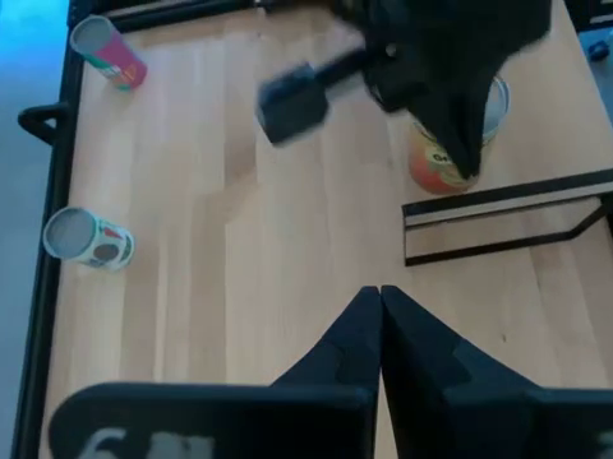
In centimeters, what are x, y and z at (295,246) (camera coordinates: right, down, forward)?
(-1.3, 2.2, 53.8)

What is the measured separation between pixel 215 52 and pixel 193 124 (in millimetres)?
131

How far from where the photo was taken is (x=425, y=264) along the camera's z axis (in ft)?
1.623

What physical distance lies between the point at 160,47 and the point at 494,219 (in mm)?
588

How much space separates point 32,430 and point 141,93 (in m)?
0.491

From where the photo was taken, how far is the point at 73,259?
20.16 inches

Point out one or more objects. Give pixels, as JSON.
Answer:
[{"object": "orange can", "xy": [445, 162]}]

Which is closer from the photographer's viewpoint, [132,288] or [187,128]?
[132,288]

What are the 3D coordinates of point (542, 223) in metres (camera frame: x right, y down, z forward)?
(0.286, -0.007, 0.479)

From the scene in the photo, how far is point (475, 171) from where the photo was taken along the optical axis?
0.790 ft

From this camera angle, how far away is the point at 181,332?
1.755ft

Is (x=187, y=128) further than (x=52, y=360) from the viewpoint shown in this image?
Yes

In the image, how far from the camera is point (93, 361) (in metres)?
0.549

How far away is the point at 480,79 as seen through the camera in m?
0.200

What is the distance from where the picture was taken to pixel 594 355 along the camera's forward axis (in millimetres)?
424

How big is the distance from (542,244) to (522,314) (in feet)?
0.291

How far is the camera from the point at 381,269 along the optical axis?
0.505m
